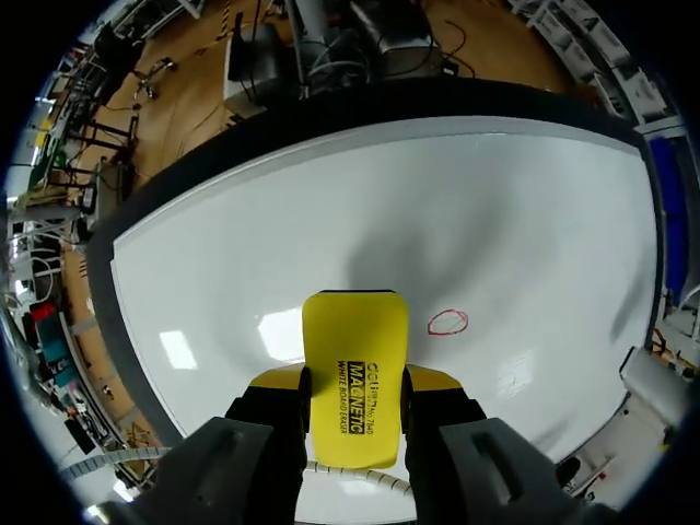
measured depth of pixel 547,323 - 16 centimeters
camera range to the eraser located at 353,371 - 9 centimeters
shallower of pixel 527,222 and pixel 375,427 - pixel 375,427
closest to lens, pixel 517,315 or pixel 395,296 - pixel 395,296
